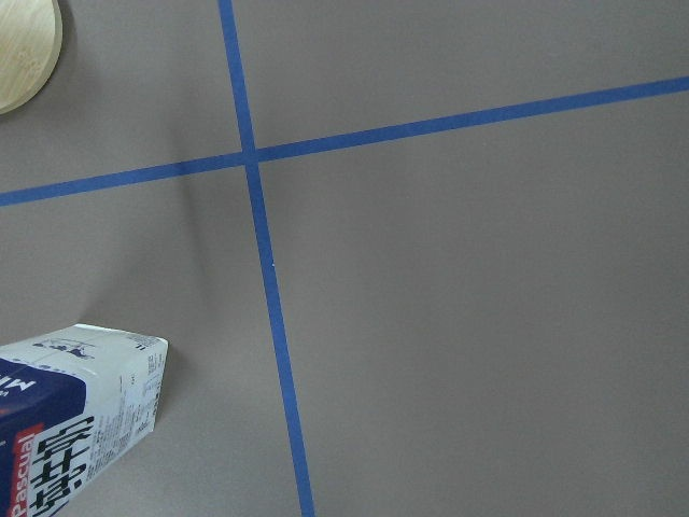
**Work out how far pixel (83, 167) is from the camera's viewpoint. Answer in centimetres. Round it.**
38 centimetres

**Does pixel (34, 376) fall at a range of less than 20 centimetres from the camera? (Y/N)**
N

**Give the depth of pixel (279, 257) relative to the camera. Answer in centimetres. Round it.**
37 centimetres

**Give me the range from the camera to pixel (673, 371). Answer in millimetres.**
367 millimetres

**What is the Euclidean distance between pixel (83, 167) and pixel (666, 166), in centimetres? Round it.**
43 centimetres

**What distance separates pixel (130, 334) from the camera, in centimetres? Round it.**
38 centimetres

